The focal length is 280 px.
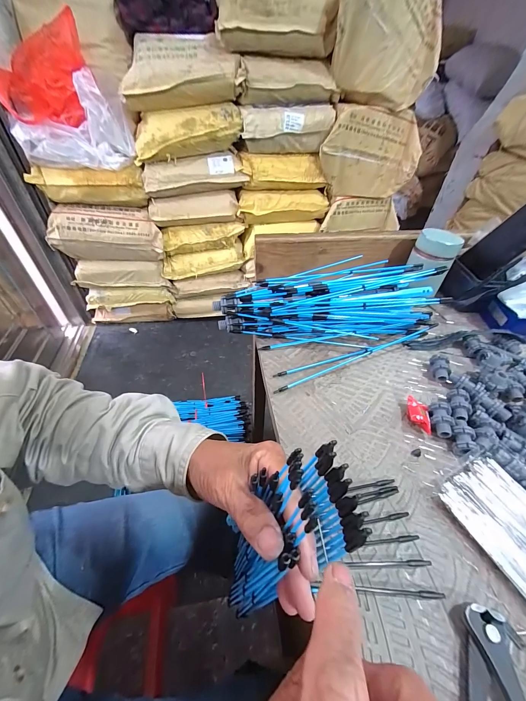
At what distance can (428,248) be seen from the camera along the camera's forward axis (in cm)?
44.5

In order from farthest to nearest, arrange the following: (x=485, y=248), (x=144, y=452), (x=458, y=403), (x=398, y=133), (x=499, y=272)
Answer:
(x=398, y=133), (x=485, y=248), (x=499, y=272), (x=458, y=403), (x=144, y=452)

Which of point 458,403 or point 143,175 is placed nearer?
point 458,403

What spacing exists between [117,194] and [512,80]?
2203 mm

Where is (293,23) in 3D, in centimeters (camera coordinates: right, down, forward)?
(10.0, -106.5, 90.3)

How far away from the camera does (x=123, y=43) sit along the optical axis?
3.411 feet

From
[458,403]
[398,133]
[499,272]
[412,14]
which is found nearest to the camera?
[458,403]

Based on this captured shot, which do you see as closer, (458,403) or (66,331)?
(458,403)

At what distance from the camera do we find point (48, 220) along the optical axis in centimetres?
113.2

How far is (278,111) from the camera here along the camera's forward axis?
103.9 cm

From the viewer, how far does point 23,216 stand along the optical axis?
1.112 metres

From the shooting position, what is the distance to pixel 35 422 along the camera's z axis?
260mm

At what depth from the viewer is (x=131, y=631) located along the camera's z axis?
0.713 m

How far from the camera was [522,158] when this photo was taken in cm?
143.5

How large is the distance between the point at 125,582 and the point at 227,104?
141.0cm

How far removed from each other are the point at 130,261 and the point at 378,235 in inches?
47.46

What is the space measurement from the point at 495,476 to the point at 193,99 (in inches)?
52.47

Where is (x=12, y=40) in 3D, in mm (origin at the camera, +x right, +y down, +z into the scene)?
(-890, -1104, 987)

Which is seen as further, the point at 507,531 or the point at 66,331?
the point at 66,331

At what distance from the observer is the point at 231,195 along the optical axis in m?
1.222

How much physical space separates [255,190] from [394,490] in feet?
4.182

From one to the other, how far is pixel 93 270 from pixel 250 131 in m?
0.913

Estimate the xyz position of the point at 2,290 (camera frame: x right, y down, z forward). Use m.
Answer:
(-1.064, -0.246, 1.132)
